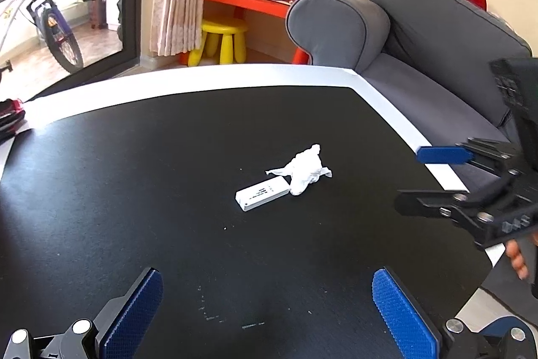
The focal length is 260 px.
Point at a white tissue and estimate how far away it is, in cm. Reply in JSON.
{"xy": [303, 170], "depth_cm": 27.2}
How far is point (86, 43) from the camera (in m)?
1.381
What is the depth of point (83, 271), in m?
0.183
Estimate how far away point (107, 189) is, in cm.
24.0
